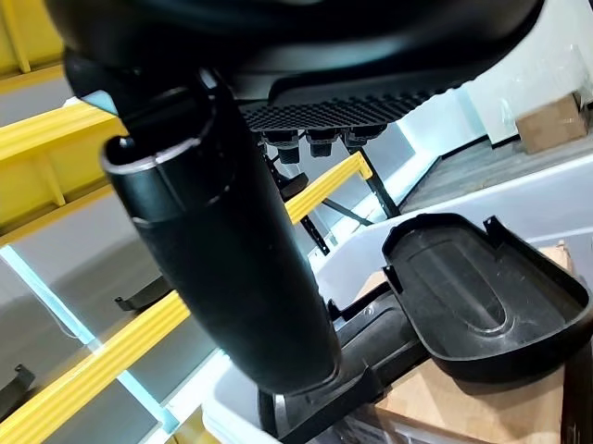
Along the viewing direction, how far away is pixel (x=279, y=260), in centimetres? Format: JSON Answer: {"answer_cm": 6.2}
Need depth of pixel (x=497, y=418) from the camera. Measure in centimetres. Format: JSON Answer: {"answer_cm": 24.7}
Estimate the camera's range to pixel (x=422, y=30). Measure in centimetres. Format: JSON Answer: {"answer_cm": 4.2}
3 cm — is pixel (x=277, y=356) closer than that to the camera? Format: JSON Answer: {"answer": false}
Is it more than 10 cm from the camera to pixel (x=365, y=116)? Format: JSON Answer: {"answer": false}
